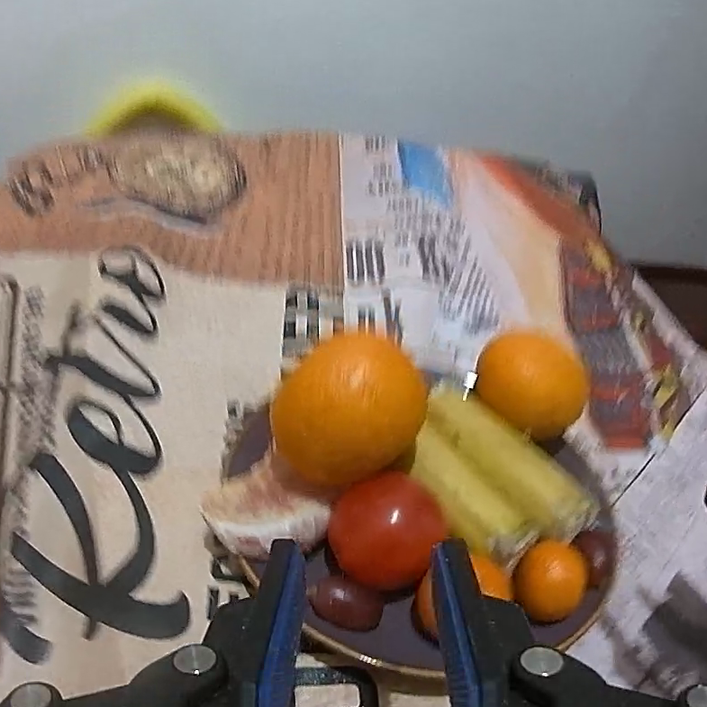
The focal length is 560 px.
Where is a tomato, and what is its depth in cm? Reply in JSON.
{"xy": [384, 531], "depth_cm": 20.7}
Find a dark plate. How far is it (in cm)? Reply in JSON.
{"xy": [394, 645], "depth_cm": 20.1}
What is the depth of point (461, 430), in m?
0.28
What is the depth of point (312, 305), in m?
0.38
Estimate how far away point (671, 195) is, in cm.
162.8
